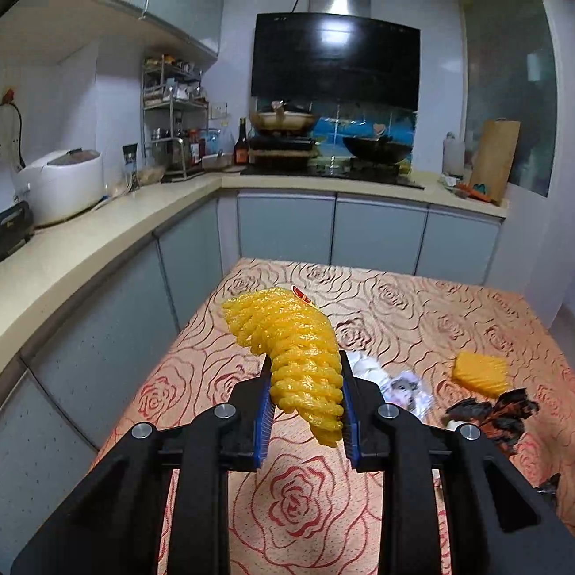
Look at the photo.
Please give distance of the yellow ridged snack bag at (272, 322) from the printed plastic wrapper at (405, 390). Measure in cm.
20.2 cm.
From where the camera stands, is the printed plastic wrapper at (405, 390) or the yellow ridged snack bag at (272, 322) closer?
The yellow ridged snack bag.
Is the yellow ridged snack bag at (272, 322) more than 1.3 cm in width?
Yes.
